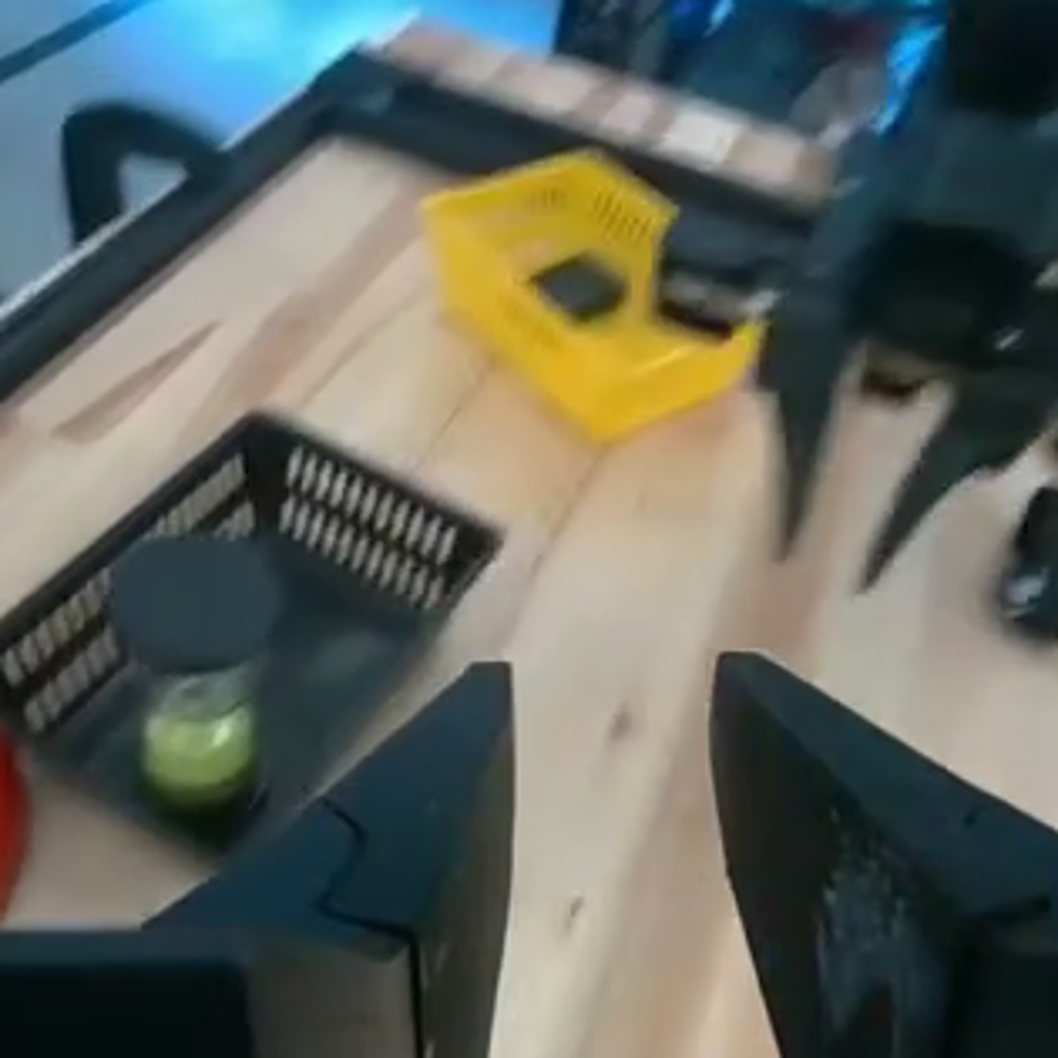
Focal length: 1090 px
[request] To hold on to the black cap at [199, 596] for as long as possible while panning, which way should the camera go, left or right?
[reply] Left.
[request] Should the operator aim the camera further left or right to push the black cap at [199, 596] out of the frame sooner?
[reply] Right.
